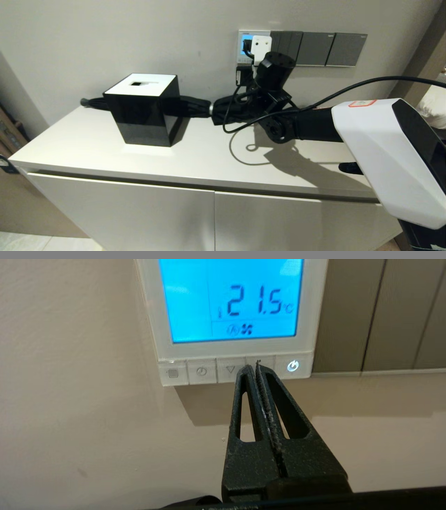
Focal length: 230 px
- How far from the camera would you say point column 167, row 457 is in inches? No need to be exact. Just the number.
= 7
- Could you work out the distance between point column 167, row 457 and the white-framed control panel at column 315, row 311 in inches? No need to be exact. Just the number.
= 6
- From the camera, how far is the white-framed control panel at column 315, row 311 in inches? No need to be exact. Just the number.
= 4
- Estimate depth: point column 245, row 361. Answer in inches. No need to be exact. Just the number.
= 5
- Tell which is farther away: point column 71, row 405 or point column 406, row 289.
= point column 71, row 405
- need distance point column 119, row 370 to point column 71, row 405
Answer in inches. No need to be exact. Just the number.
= 2
